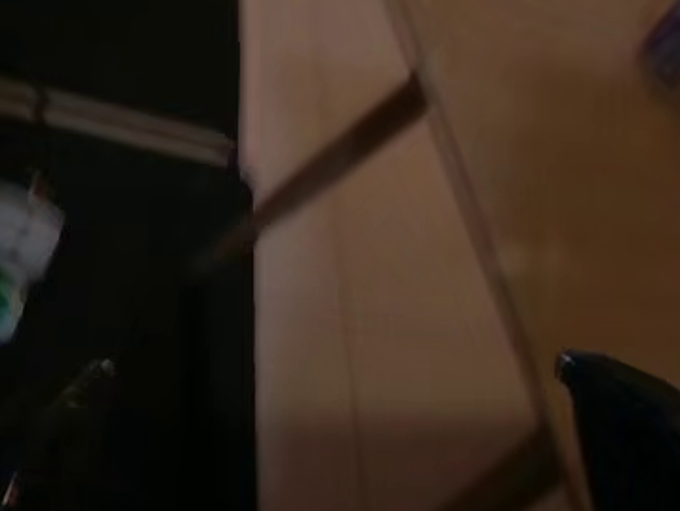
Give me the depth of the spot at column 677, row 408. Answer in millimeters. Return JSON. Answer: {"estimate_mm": 92}
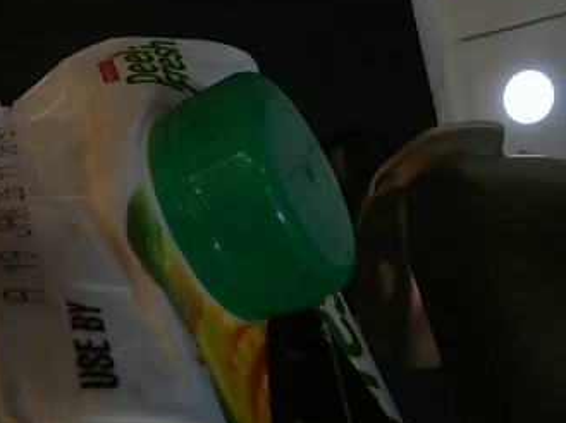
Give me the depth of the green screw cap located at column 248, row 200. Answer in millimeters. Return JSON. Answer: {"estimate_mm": 65}
